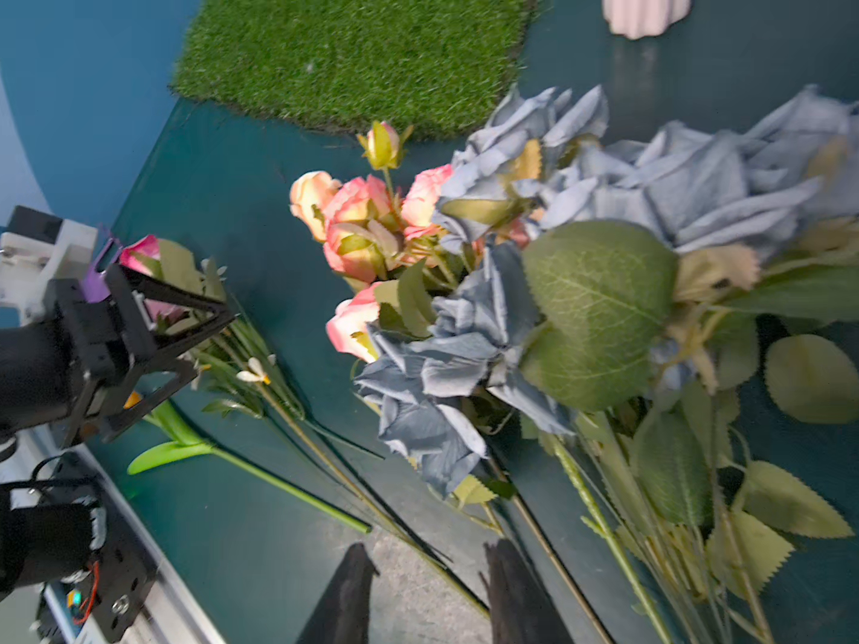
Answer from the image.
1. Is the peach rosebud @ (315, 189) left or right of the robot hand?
My answer: left.
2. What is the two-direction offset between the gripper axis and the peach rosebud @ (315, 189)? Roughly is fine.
Move the gripper 9 centimeters to the left and 4 centimeters up.
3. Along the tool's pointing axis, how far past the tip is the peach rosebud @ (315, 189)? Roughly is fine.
30 centimeters along the approach axis.
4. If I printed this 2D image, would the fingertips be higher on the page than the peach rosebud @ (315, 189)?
No.
